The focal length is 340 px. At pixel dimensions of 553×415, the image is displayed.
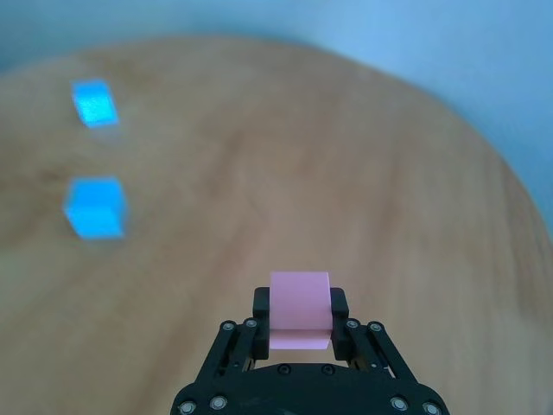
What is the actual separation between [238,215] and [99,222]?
10.3 cm

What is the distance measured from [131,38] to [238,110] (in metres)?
0.589

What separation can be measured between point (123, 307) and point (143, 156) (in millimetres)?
153

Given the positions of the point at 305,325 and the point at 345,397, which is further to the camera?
the point at 305,325

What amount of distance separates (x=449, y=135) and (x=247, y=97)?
0.793 ft

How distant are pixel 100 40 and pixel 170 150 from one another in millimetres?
761

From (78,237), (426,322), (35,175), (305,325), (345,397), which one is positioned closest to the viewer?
(345,397)

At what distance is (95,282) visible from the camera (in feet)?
0.755

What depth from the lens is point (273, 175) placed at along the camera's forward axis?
1.051 ft

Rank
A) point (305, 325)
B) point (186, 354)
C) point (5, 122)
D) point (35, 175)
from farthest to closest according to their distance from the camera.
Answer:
point (5, 122)
point (35, 175)
point (186, 354)
point (305, 325)

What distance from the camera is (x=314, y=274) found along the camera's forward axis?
17.2 centimetres

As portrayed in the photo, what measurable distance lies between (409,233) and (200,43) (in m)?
0.408

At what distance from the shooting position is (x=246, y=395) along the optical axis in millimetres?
96

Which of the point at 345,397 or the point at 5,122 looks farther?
the point at 5,122

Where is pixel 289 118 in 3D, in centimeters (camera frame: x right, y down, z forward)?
(1.4, -10.4, 38.8)

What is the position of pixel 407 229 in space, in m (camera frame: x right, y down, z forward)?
(0.111, 0.017, 0.289)

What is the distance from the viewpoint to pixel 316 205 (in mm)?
299

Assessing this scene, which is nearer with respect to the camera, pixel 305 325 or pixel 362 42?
pixel 305 325

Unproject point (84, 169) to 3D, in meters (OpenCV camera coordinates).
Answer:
(-0.171, -0.035, 0.301)

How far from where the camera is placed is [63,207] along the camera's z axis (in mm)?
270

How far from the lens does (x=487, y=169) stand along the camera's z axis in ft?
1.169

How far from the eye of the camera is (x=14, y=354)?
19.5 centimetres

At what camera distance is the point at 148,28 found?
29.58 inches
